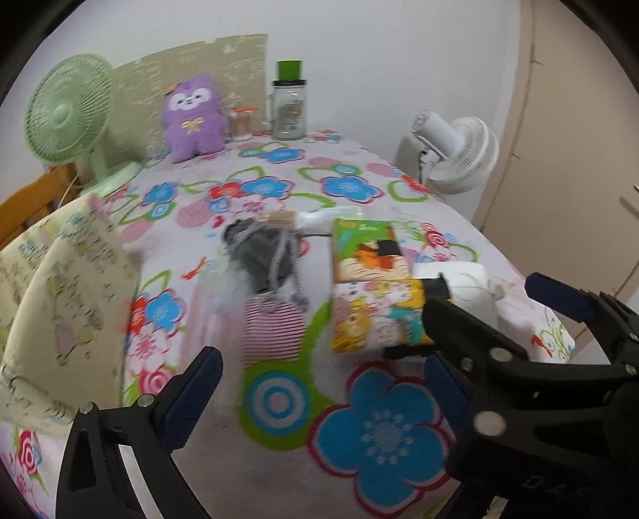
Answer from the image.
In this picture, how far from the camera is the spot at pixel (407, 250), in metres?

0.222

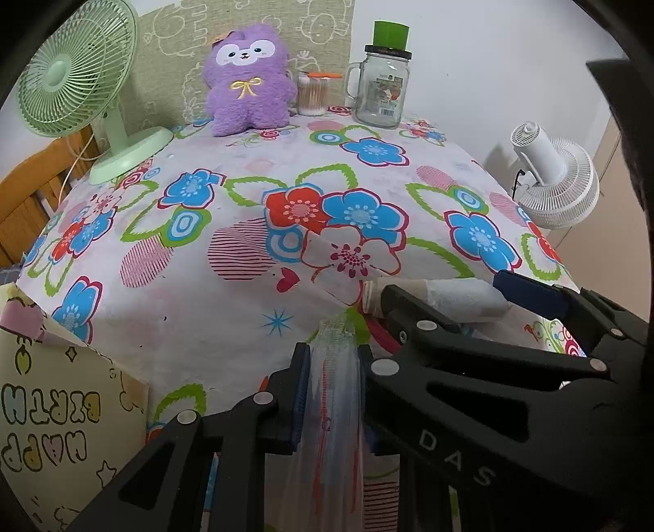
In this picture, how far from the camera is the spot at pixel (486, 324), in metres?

0.144

